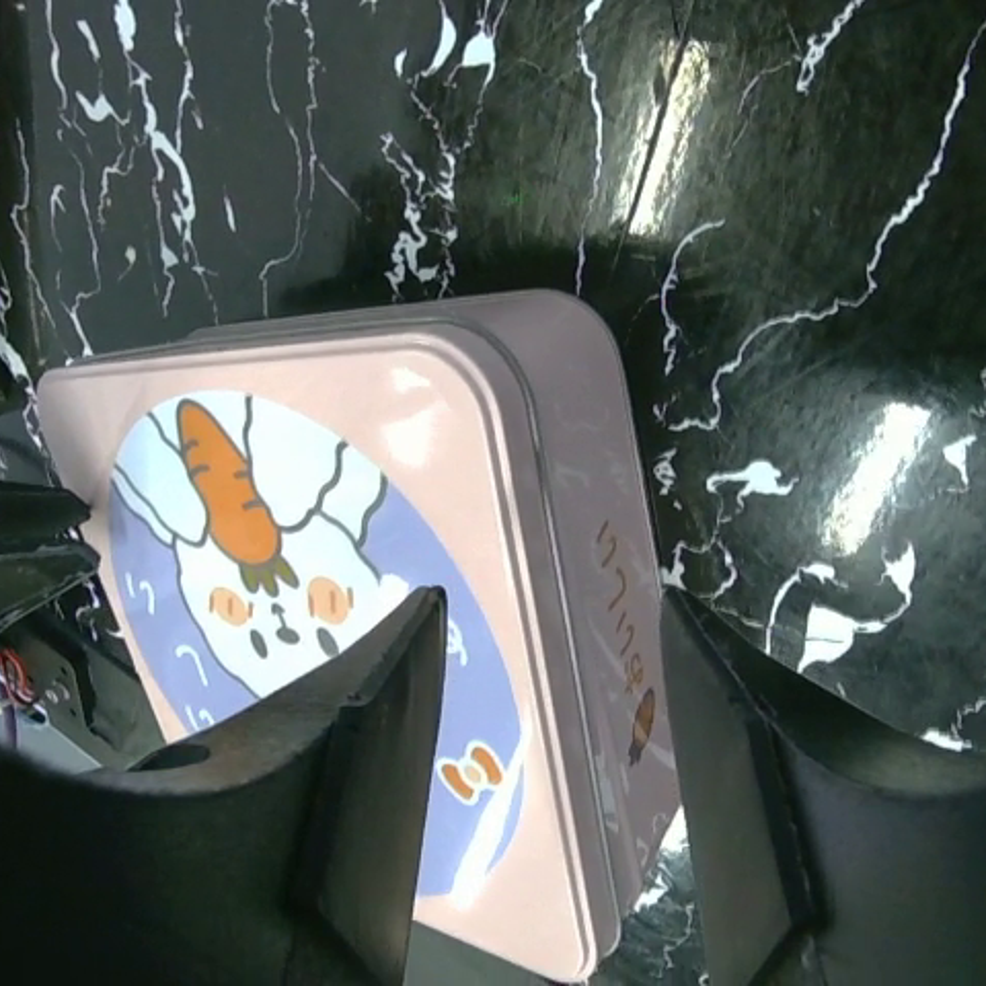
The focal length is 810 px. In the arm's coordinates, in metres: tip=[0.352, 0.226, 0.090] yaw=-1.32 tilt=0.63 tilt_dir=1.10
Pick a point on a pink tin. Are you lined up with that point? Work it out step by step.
Pink tin: at (286, 473)
Spot straight below the gripper: (701, 452)
Offset right in the image ≈ -0.087 m
Offset up in the image ≈ 0.001 m
Image right, in the arm's axes = (cos(yaw), sin(yaw)) = (cos(-1.32), sin(-1.32)) = (0.248, -0.969)
Image up, in the arm's axes = (-sin(yaw), cos(yaw)) = (0.969, 0.248)
Move = offset right × image right + offset up × image up = -0.087 × (0.248, -0.969) + 0.001 × (0.969, 0.248) = (-0.021, 0.085) m
Goal = tip + move = (0.352, 0.226) + (-0.021, 0.085) = (0.331, 0.311) m
Length of the move = √((-0.021)² + 0.085²) = 0.088 m
Lined up (within 0.02 m)? 0.088 ≥ 0.02, so no
